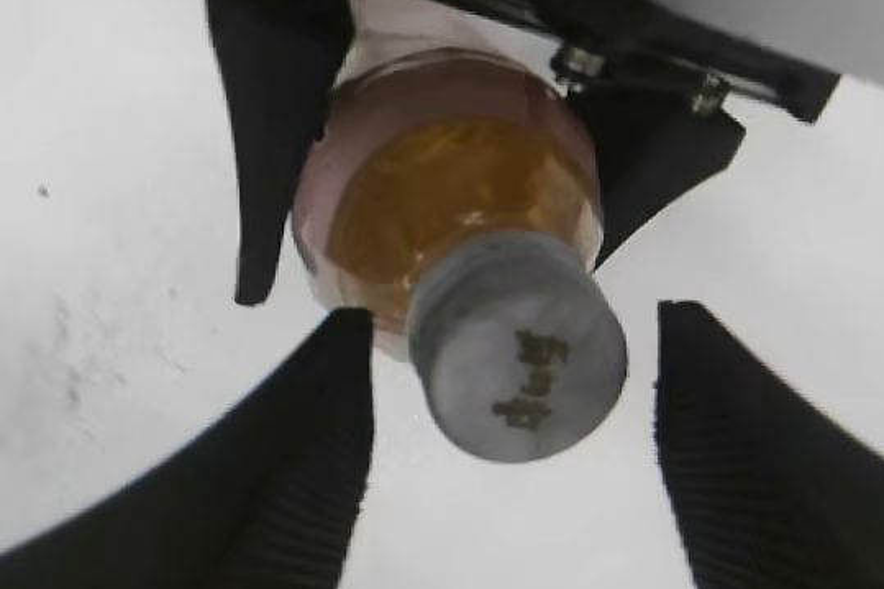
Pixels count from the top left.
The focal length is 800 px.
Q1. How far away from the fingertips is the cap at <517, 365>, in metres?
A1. 0.016 m.

